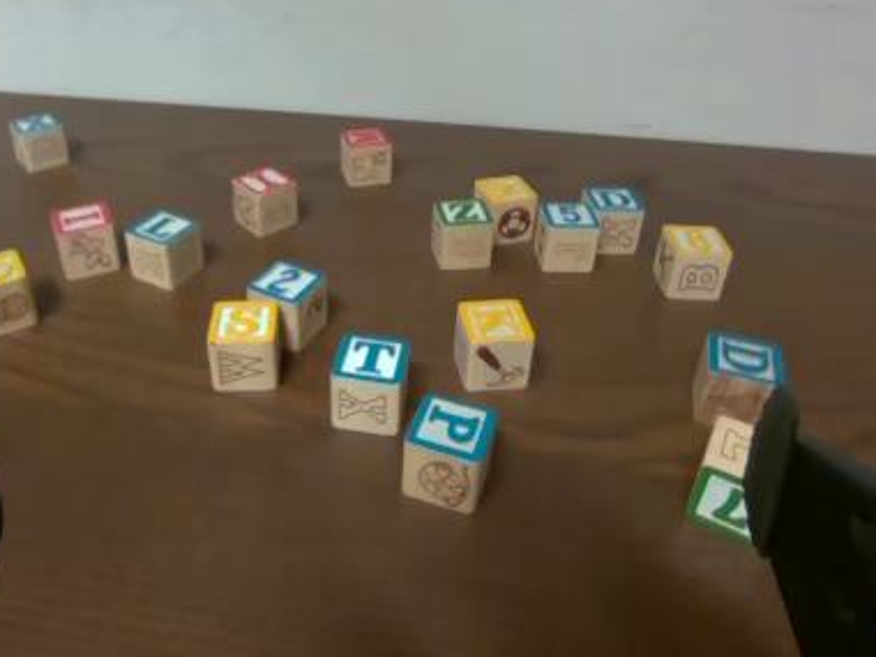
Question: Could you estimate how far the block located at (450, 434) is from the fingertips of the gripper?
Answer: 19.3 cm

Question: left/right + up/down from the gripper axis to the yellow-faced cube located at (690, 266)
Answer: 17.2 cm right; 11.0 cm down

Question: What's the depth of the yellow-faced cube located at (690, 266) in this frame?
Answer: 40.4 cm

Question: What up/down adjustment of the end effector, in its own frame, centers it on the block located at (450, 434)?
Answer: 11.2 cm down

